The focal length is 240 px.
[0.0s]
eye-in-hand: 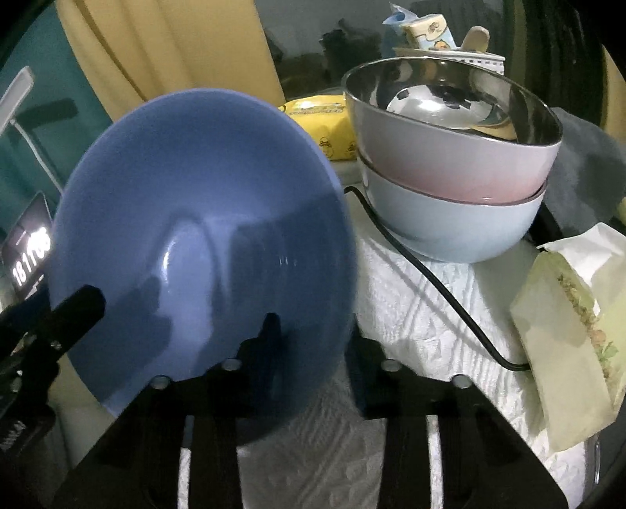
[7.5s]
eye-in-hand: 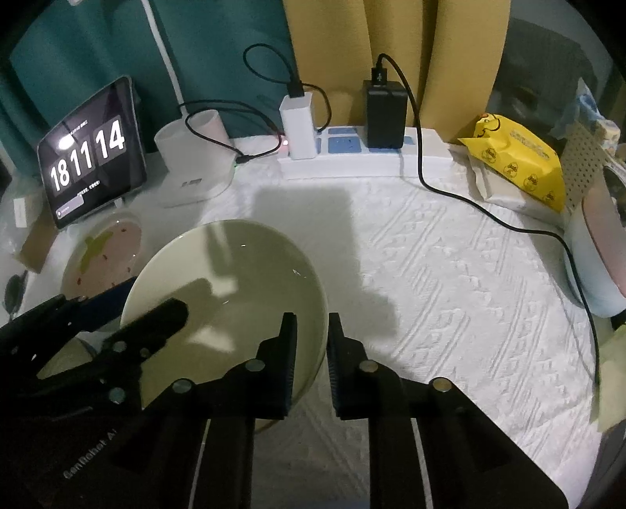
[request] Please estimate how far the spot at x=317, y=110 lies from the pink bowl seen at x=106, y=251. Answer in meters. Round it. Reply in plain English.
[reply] Around 0.29 metres, point to point.
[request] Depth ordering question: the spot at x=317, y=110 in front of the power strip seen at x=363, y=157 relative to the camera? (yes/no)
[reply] no
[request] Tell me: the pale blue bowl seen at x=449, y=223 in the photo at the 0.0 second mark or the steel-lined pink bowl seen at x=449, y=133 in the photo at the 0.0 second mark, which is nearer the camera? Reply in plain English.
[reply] Pretty sure it's the steel-lined pink bowl.
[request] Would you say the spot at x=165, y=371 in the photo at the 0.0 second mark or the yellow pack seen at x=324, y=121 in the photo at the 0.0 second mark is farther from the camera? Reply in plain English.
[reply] The farther one is the yellow pack seen at x=324, y=121 in the photo at the 0.0 second mark.
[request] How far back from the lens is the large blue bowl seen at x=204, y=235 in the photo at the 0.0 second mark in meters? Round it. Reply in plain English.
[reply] Maybe 0.16 metres.
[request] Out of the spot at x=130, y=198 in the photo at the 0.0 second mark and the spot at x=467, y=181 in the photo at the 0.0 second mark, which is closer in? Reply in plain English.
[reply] The nearer one is the spot at x=467, y=181 in the photo at the 0.0 second mark.
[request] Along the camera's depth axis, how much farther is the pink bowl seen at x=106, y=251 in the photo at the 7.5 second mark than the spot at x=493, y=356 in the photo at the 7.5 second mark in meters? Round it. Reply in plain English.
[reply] Roughly 0.06 metres.
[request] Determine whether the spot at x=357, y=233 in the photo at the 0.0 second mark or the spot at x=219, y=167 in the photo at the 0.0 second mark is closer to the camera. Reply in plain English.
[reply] It's the spot at x=219, y=167 in the photo at the 0.0 second mark.
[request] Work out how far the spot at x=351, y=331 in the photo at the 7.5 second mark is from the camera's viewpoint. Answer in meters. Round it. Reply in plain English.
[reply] Looks like 0.16 metres.
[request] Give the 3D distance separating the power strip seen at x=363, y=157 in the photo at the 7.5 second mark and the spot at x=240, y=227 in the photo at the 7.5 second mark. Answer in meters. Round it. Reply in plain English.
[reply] Straight line: 0.15 metres.
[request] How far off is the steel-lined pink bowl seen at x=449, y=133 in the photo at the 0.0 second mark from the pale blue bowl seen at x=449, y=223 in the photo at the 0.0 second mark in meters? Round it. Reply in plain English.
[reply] They're about 0.04 metres apart.
